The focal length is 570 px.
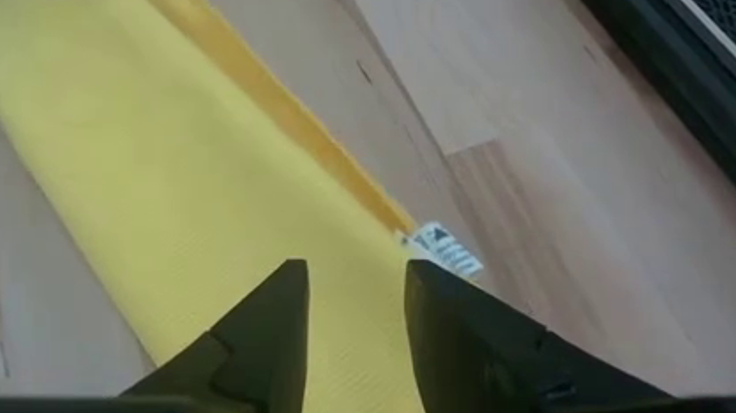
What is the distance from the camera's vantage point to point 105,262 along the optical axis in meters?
0.199

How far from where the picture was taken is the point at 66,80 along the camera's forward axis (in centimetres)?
22.5

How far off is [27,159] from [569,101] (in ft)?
0.724

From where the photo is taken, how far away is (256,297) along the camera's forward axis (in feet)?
0.282

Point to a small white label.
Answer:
[443,249]

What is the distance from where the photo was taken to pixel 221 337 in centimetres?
7.2

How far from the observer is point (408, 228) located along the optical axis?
0.213 meters

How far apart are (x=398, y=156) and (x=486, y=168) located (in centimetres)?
3.4

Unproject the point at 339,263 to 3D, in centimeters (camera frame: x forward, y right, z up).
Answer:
(20.1, -1.0, -2.0)

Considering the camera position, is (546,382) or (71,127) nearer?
(546,382)

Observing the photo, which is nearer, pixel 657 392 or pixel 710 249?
pixel 657 392

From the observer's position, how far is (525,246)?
8.45 inches

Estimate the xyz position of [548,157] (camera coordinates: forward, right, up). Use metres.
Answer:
(0.231, 0.069, 0.019)

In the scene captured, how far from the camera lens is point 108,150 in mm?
213

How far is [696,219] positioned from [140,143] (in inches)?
8.27

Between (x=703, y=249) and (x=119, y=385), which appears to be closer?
(x=119, y=385)

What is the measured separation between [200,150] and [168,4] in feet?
0.257

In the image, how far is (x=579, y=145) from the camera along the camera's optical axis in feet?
0.767
